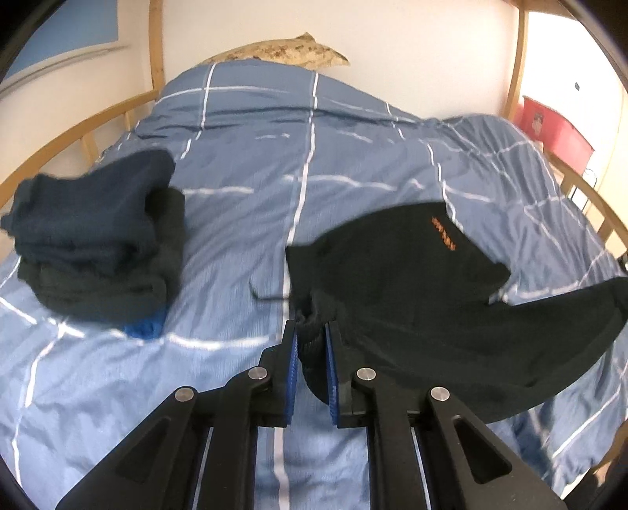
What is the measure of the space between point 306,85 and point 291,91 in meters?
0.063

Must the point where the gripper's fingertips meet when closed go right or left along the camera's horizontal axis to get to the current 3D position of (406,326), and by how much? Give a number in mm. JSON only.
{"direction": "right", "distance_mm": 103}

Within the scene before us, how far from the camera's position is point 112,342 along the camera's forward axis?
197 mm

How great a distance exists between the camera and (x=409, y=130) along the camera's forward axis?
2.478 feet

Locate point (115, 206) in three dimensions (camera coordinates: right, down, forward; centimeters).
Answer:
(-17.7, -5.4, 16.0)

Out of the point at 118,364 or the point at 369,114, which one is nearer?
the point at 118,364

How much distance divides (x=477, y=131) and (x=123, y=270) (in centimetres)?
121.6

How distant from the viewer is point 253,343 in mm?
231

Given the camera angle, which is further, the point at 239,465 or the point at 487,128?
the point at 487,128

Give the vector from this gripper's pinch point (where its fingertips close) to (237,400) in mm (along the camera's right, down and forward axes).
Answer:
(-22, 6, -68)

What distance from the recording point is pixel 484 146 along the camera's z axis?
693mm

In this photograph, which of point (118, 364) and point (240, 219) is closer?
point (118, 364)

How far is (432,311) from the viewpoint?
0.253 meters

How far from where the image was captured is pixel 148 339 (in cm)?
21.4

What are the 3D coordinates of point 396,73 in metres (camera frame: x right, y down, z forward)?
(0.393, -0.889, 0.798)

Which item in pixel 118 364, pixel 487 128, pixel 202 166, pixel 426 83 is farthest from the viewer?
pixel 426 83

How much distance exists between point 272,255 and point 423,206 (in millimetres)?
280

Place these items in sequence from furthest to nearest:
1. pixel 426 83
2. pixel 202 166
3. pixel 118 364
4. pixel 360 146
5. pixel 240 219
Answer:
pixel 426 83 → pixel 360 146 → pixel 202 166 → pixel 240 219 → pixel 118 364

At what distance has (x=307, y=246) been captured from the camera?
32.0 centimetres

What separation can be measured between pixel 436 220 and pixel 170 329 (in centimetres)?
42.6

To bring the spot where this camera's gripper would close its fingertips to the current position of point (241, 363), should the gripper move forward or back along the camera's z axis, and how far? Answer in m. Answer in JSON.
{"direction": "forward", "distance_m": 0.083}

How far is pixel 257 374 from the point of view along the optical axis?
76 millimetres

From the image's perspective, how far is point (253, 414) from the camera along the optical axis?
0.063 m

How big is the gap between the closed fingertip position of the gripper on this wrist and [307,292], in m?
0.141

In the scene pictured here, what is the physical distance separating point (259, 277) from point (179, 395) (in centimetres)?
23.1

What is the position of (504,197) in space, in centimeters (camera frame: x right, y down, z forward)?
(53.7, -19.1, 48.9)

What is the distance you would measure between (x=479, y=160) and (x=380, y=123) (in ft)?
1.235
